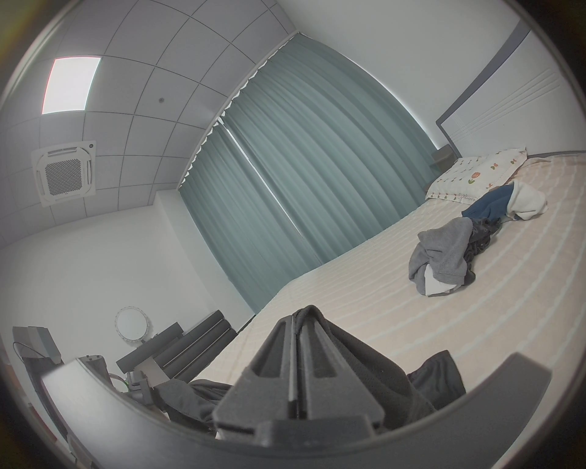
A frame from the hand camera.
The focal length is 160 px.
[request] The point at (233, 252) — depth? Report lengths in m. Return JSON.
[reply] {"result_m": 2.37}
[request] Guess how far the point at (218, 113) is from the lens. Report lengths in m. Return JSON.
[reply] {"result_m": 1.84}
[request] How far does the camera sit from the point at (262, 252)? Report lengths in m. Return JSON.
[reply] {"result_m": 2.12}
[request] is the point at (211, 123) nearer to camera compared to the point at (159, 243)
Return JSON.
[reply] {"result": true}
[request] How far away from the viewer does the point at (297, 219) sit? Report lengths in m. Return JSON.
[reply] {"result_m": 1.80}
